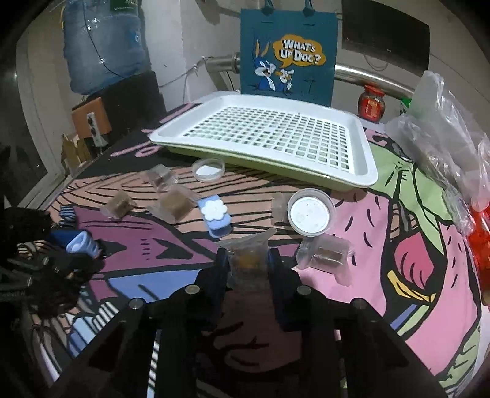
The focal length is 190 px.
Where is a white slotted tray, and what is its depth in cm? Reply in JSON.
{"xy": [320, 140], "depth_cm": 27.3}
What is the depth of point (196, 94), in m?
0.551
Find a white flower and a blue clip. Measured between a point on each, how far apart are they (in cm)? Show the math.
White flower: pixel (213, 210), depth ~ 15.8 cm
Blue clip: pixel (218, 228), depth ~ 15.1 cm
Offset across the image ~ 1.5 cm
Depth offset = 15.8 - 15.1 = 0.7 cm
Total distance = sqrt(offset across the image**2 + depth offset**2) = sqrt(1.5**2 + 0.7**2) = 1.7 cm
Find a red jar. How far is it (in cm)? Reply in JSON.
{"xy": [371, 105], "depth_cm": 38.1}
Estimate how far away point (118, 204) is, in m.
0.174
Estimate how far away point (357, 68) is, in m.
0.381
